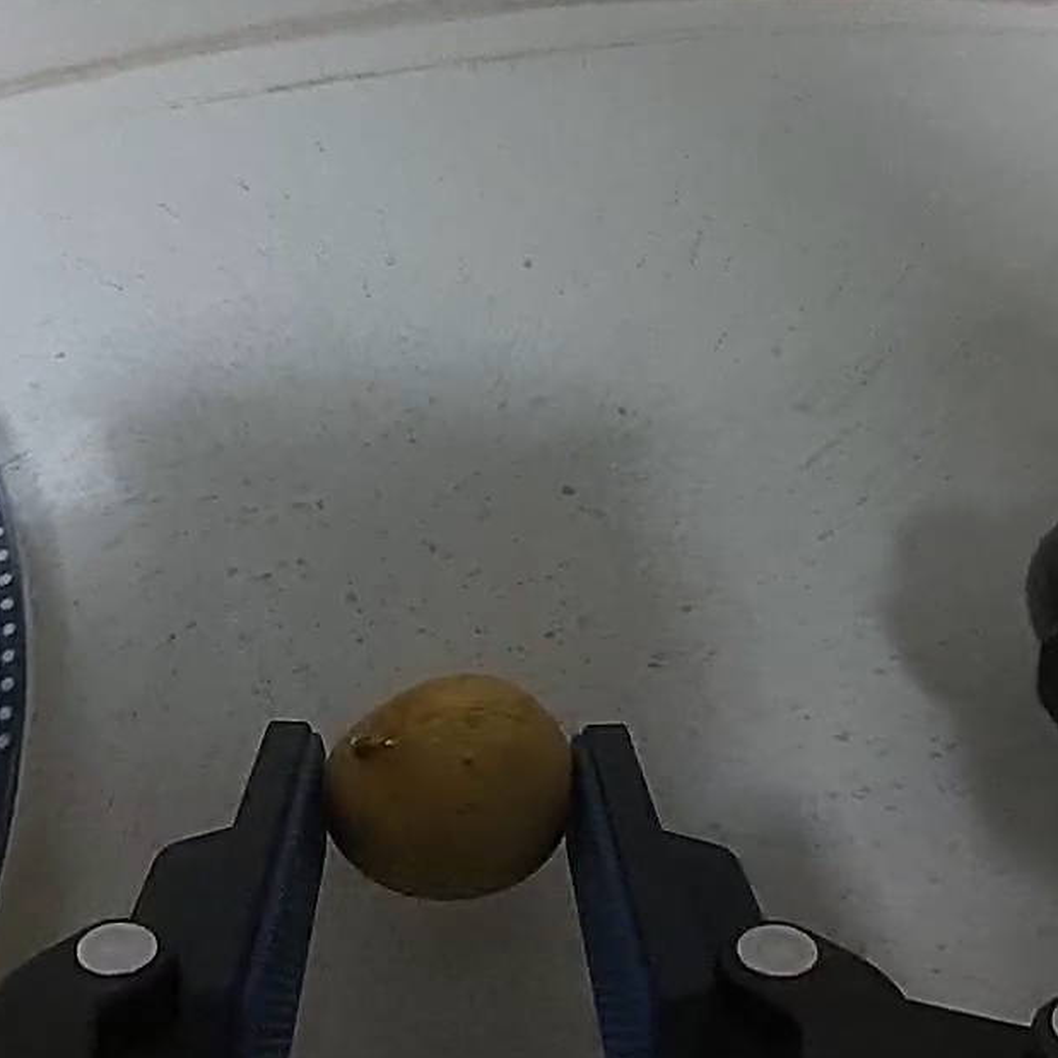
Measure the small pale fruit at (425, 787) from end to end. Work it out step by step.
Actual size: about 2.6 cm
Opposite edges: (327, 787), (570, 787)
Size in the image = 570 - 327 = 243 px
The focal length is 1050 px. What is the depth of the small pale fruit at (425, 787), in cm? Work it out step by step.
Distance from the camera = focal length * actual size / size in the image = 1050 * 2.6 / 243 = 11.2 cm
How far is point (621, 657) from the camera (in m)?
0.15
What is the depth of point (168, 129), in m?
0.24
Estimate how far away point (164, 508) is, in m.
0.17
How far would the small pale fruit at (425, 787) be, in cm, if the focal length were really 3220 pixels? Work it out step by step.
Distance from the camera = focal length * actual size / size in the image = 3220 * 2.6 / 243 = 34.5 cm
